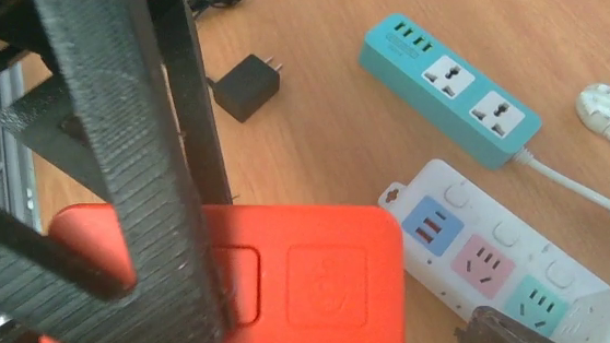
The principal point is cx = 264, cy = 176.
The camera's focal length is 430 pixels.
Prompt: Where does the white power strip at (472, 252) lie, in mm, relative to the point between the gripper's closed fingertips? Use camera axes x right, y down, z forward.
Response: (144, 19, 201)

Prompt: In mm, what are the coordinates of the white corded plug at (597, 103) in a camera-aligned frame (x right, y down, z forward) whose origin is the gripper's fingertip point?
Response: (276, -94, 258)

